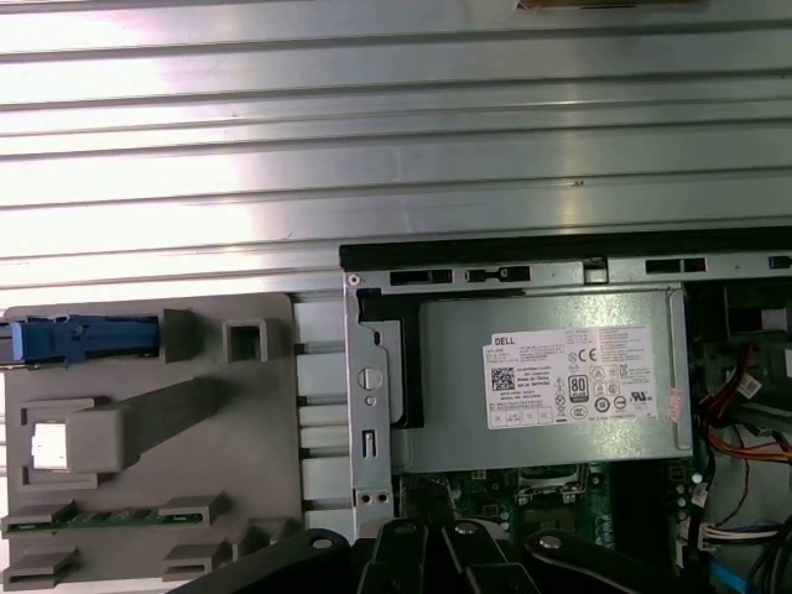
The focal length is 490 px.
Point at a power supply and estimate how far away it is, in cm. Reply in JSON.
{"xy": [552, 378], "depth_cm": 21.9}
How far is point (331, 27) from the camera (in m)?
0.383
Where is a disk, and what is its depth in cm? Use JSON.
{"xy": [81, 338], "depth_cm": 24.8}
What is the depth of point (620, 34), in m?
0.386
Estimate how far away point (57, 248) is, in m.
0.375
